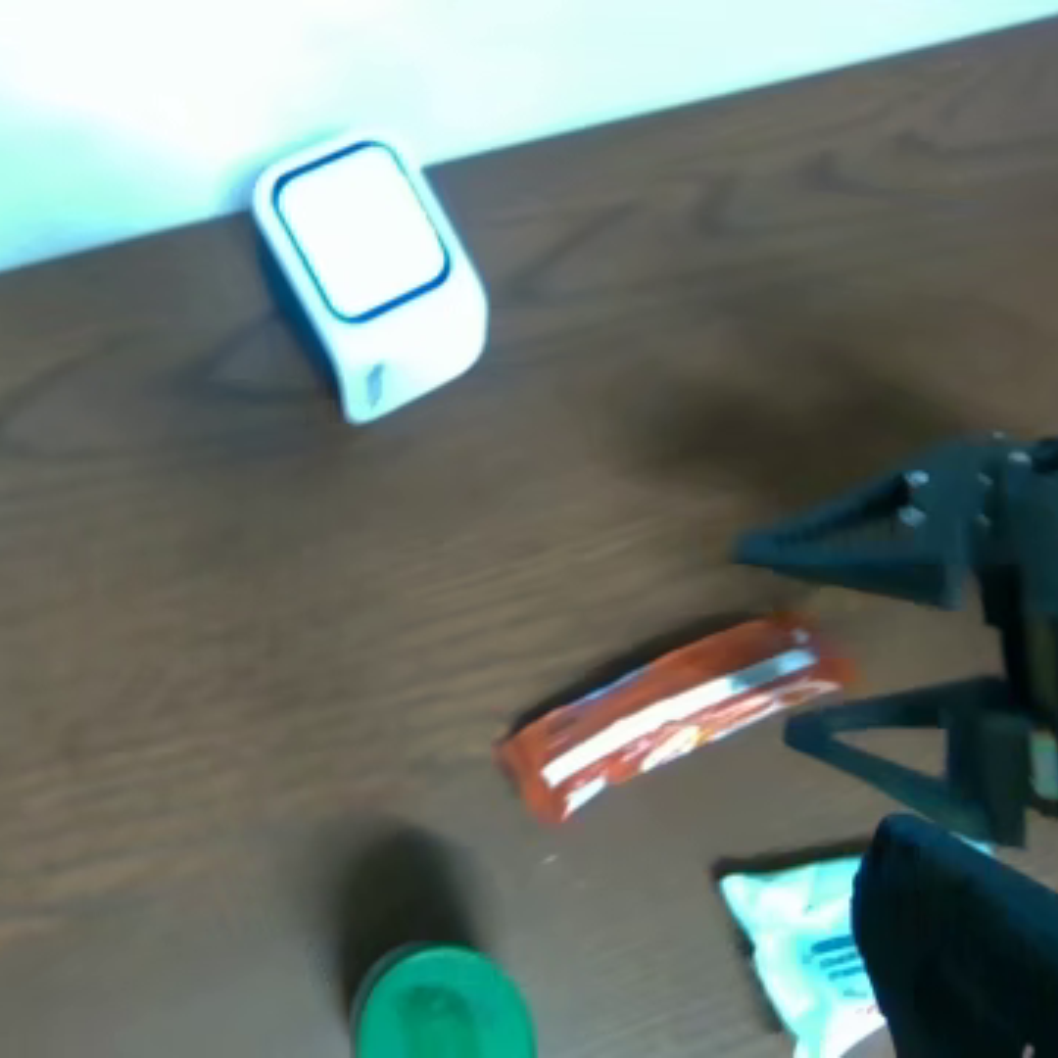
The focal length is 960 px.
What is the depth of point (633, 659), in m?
0.49
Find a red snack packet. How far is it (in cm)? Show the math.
Pixel: (753, 671)
Opposite edges: (651, 664), (690, 747)
Size in pixels = √((690 - 651)² + (747 - 664)²) = 92 px
Physical size ≈ 4.3 cm
Distance = focal length × physical size / size in pixels = 960 × 4.3 / 92 = 44.9 cm
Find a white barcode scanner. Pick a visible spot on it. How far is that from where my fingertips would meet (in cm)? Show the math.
Where the fingertips would meet: at (393, 868), depth ≈ 9.5 cm
White barcode scanner: at (348, 210), depth ≈ 48.3 cm
Ahead = object depth - fingertip depth = 48.3 - 9.5 = 38.8 cm
Right of the fingertips ≈ -2.7 cm
Down from the fingertips ≈ -19.6 cm
Distance = √(ahead² + right² + down²) = √(38.8² + (-2.7)² + (-19.6)²) = 43.6 cm
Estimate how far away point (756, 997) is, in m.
0.43
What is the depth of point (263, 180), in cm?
47.7
